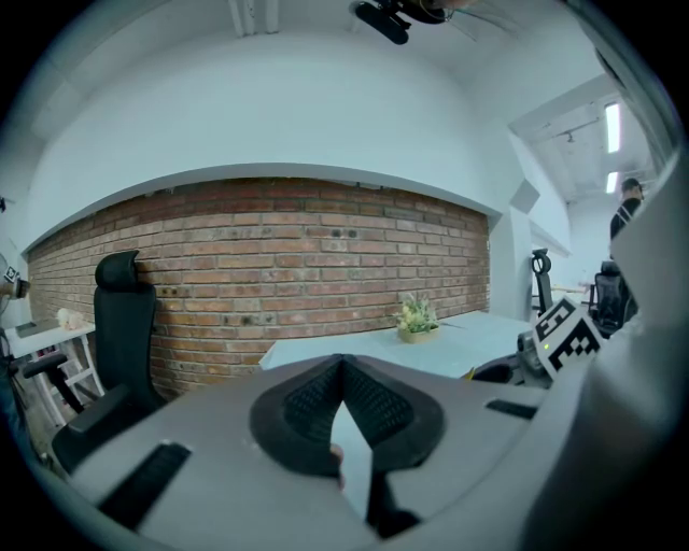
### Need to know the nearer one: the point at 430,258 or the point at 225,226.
The point at 225,226.

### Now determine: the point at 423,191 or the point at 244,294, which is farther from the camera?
The point at 423,191.

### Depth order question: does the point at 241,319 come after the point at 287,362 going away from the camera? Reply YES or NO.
YES.

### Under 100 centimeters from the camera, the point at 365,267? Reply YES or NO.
YES.

